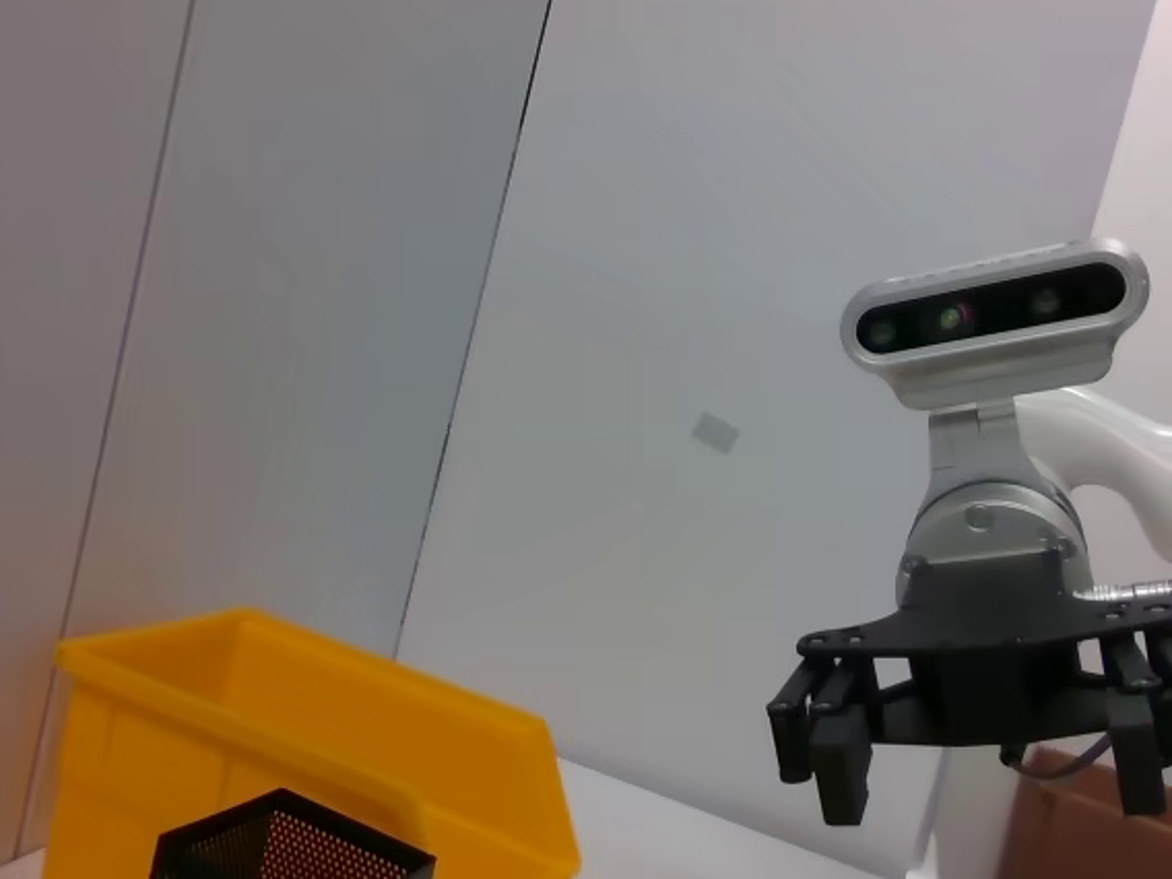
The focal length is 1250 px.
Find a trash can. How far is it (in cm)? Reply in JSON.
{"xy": [308, 789], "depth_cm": 50.4}
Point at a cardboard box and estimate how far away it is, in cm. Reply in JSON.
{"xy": [1090, 877], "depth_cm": 163.3}
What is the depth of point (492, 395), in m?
0.939
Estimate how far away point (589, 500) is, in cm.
91.8
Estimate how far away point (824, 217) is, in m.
0.858
